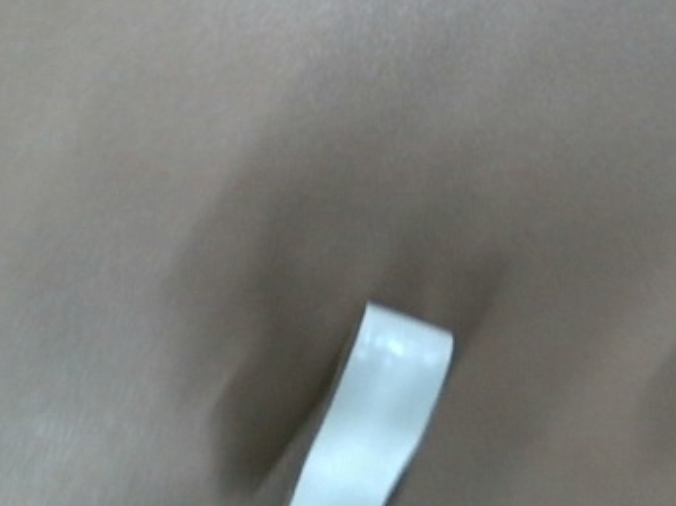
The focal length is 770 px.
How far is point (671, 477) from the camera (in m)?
0.169
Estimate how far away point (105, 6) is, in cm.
13.6
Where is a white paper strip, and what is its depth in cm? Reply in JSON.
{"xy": [388, 384], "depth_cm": 14.2}
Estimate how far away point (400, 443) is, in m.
0.144
